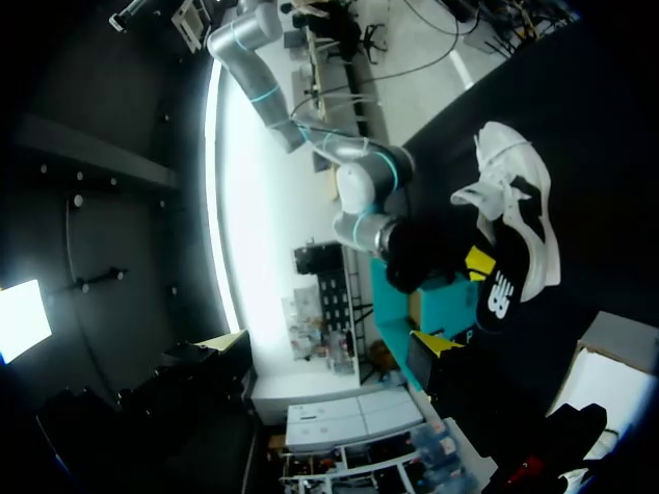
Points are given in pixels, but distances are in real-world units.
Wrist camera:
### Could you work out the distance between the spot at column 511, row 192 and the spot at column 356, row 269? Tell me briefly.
I'd say 317 cm.

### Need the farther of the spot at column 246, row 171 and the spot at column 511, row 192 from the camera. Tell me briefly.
The spot at column 246, row 171 is deeper.

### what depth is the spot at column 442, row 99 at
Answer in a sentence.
The camera is 129 cm from the spot at column 442, row 99.

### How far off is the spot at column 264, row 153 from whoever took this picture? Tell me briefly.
That's 307 cm.

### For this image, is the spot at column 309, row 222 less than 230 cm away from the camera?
nope

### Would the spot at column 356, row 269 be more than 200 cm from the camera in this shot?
yep

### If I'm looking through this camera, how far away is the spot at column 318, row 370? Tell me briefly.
About 349 cm from the camera.

